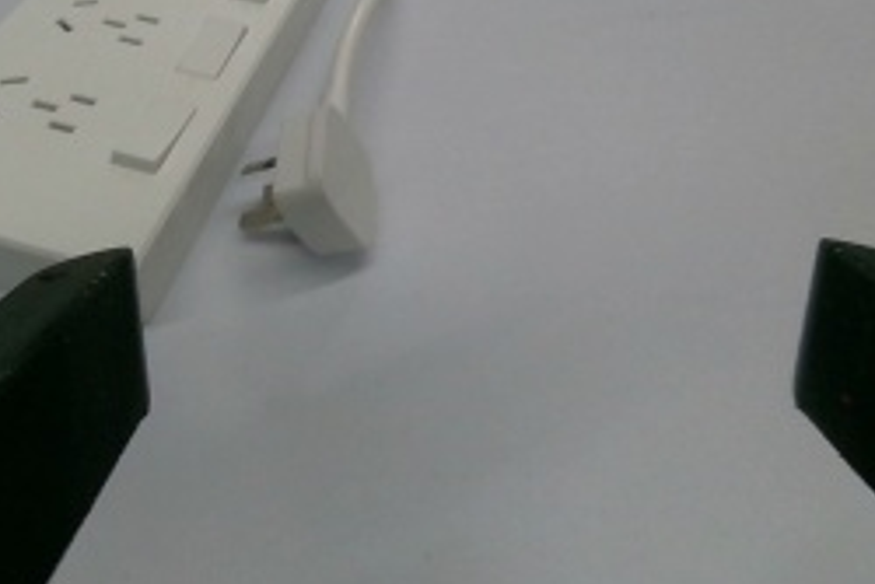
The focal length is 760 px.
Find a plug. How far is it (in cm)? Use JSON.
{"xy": [316, 204], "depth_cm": 20.9}
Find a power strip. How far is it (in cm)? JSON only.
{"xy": [64, 155], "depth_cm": 21.5}
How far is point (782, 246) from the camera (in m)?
0.259
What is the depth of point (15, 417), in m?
0.070
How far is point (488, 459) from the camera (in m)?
0.198
